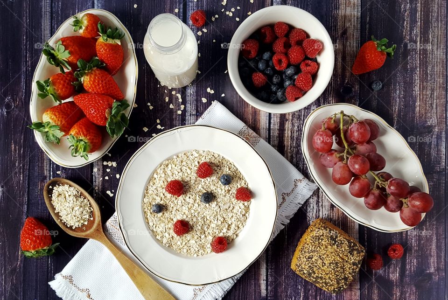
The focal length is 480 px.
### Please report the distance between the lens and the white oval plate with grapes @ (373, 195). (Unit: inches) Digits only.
26

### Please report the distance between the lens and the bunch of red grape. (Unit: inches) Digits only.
25

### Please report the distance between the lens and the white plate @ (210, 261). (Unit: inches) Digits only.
28

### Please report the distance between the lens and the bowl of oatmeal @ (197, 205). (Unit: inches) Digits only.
28

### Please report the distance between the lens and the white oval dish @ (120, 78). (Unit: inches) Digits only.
28

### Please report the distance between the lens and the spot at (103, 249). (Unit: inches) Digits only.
29

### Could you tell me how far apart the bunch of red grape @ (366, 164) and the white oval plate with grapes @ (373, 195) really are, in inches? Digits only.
2

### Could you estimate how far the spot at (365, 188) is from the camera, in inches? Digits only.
26

